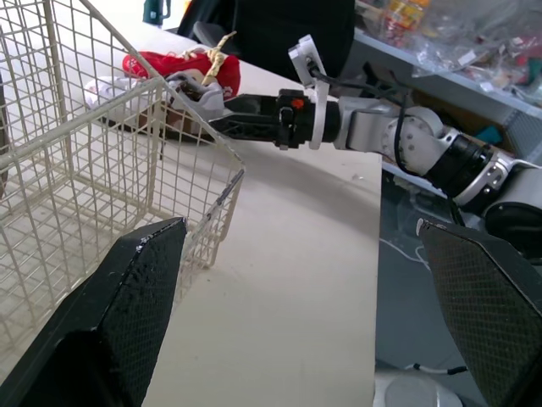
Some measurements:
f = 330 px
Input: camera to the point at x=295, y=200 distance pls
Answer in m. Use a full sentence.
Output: The depth of the point at x=295, y=200 is 0.389m.
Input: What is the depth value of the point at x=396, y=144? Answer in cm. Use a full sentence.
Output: Relative to the camera, the point at x=396, y=144 sits at a depth of 35.9cm.
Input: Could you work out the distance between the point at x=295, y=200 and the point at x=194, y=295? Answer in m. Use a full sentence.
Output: The distance of the point at x=295, y=200 from the point at x=194, y=295 is about 0.171m.
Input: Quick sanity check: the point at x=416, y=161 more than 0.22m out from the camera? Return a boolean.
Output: True
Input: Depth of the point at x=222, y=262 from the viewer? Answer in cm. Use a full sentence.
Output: Along the camera's viewing axis, the point at x=222, y=262 is 29.4cm out.
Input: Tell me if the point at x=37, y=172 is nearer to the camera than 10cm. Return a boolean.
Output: False
